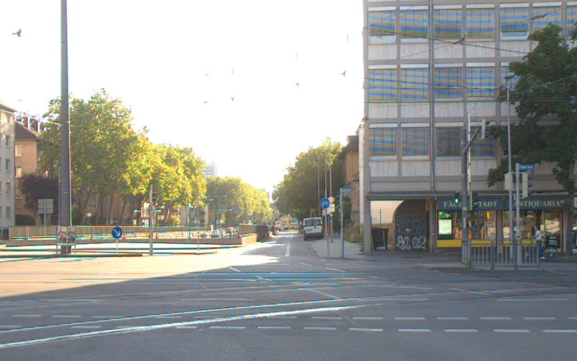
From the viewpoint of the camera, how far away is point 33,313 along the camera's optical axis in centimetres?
1619

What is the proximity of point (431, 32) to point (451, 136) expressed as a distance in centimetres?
557

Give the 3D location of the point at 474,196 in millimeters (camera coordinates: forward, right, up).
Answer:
(47757, 9897, -812)

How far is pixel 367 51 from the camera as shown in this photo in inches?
1972

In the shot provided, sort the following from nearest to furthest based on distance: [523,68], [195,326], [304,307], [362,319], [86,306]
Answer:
[195,326] < [362,319] < [304,307] < [86,306] < [523,68]

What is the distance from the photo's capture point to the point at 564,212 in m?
48.7

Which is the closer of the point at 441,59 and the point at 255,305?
the point at 255,305

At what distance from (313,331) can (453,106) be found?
38.2 m

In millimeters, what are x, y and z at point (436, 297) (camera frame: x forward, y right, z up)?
(18704, 3089, -2326)

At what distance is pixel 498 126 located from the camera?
4806 centimetres

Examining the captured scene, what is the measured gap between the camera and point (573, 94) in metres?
47.1

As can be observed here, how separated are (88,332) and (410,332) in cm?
464

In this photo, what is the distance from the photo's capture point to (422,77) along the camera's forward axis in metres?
49.7

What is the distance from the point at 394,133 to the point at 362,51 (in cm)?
471

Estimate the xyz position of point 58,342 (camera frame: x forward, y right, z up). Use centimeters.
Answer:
(1184, -303, -204)

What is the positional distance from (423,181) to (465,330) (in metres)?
36.9

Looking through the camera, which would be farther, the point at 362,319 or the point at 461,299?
the point at 461,299

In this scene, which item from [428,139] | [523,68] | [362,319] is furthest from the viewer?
[428,139]

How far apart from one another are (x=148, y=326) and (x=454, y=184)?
3771cm

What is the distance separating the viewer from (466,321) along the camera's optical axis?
46.6 feet

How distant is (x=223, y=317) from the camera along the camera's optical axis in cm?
1493

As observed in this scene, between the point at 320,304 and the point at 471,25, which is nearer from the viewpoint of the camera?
the point at 320,304

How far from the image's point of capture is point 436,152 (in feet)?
162
